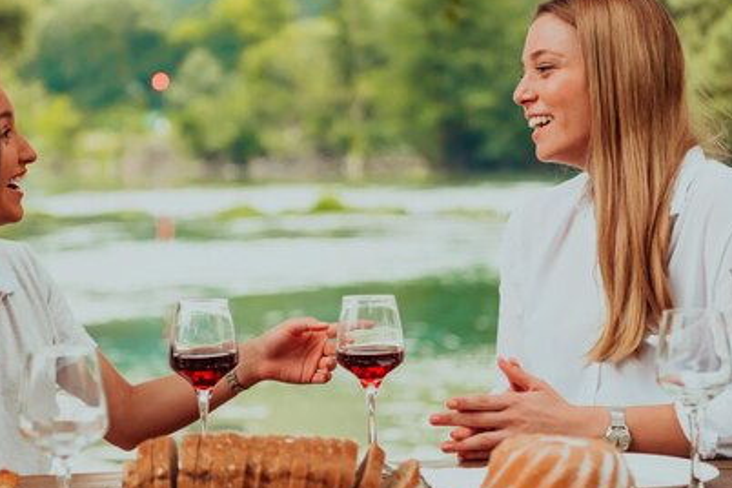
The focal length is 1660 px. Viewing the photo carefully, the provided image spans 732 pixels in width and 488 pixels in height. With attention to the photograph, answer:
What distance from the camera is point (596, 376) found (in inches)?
119

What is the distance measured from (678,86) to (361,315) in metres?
1.10

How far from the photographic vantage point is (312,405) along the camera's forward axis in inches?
672

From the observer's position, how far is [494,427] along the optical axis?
2.57m

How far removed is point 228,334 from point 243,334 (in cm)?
1594

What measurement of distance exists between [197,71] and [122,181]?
5.47ft

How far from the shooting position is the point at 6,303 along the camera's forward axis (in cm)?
281

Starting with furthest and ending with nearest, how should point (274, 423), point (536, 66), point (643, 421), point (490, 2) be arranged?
point (490, 2) → point (274, 423) → point (536, 66) → point (643, 421)

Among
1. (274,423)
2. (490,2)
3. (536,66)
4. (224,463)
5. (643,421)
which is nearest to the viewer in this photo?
(224,463)

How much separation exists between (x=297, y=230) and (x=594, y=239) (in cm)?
1694

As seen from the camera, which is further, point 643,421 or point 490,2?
point 490,2

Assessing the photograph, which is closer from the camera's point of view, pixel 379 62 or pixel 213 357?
pixel 213 357

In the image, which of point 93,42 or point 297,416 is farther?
point 93,42

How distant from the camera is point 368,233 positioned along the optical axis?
20146mm

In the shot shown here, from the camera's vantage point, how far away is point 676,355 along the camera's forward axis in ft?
6.69

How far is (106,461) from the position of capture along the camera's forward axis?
1365 centimetres

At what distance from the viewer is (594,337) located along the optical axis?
3100 millimetres

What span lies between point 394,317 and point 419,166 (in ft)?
59.7

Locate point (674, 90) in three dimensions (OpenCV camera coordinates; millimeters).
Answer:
(580, -289, 3136)

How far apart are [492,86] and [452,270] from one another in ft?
7.30

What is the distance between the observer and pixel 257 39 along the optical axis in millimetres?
20446

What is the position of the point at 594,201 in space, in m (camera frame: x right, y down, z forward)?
(0.43, -0.08, 3.14)

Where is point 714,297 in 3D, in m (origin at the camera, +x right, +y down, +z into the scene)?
(0.60, 0.09, 2.87)
